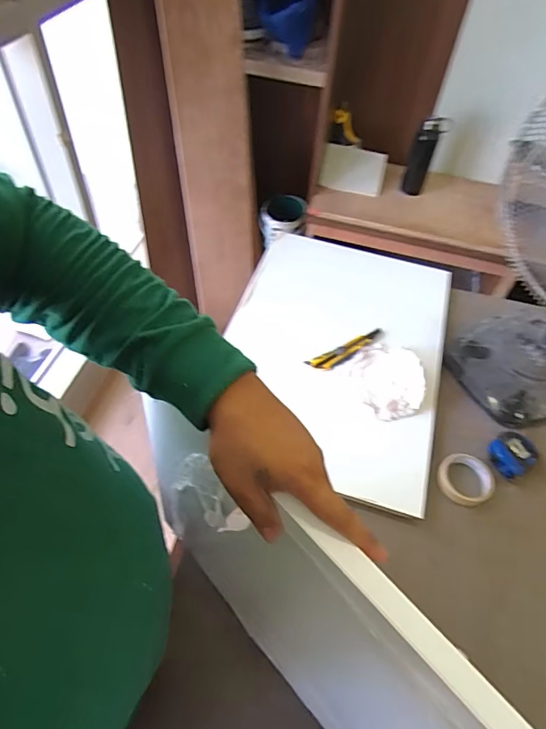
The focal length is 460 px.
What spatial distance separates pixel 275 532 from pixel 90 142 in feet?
4.808

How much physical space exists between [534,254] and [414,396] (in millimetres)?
977

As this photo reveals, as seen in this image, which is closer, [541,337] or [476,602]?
[476,602]

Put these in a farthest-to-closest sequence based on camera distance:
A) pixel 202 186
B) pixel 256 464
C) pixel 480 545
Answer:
pixel 202 186, pixel 480 545, pixel 256 464

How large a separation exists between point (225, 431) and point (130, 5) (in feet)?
4.203

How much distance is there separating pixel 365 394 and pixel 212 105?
97.0cm

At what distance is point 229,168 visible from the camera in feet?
4.683

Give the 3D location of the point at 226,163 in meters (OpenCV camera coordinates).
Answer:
(-0.142, -0.615, 1.415)

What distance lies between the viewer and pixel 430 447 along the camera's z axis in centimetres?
83.9

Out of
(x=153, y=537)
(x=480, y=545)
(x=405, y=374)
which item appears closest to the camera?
(x=153, y=537)

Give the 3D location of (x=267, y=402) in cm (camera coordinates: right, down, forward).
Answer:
(-0.4, 3.0, 35.8)

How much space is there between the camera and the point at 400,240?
1.612 m

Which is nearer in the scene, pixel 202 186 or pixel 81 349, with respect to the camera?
pixel 81 349

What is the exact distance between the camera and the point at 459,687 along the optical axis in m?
0.287

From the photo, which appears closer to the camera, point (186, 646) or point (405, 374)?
point (186, 646)

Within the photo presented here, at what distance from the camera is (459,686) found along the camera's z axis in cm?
28.7

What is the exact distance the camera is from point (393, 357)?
0.936 metres

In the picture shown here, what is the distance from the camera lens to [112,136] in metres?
1.412

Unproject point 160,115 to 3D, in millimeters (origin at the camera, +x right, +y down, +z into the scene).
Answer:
(-325, -715, 1331)

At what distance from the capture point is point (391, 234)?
1606 millimetres

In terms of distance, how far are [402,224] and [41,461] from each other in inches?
61.84

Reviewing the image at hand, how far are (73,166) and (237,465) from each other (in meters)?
1.179

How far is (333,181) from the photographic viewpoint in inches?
66.64
